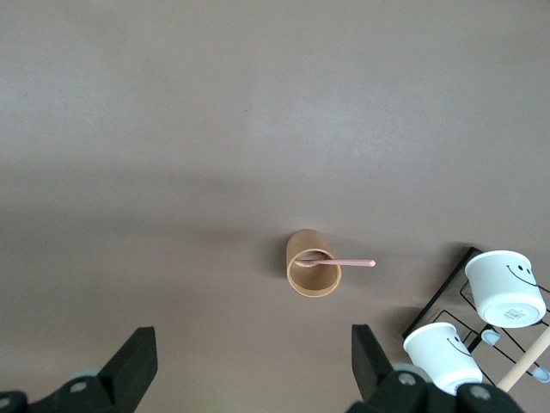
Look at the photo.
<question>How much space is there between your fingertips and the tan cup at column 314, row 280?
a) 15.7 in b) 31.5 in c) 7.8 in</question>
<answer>a)</answer>
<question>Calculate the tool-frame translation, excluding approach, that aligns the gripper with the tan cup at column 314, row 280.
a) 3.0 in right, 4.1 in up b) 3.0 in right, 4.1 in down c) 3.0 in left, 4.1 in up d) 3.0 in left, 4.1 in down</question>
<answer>b)</answer>
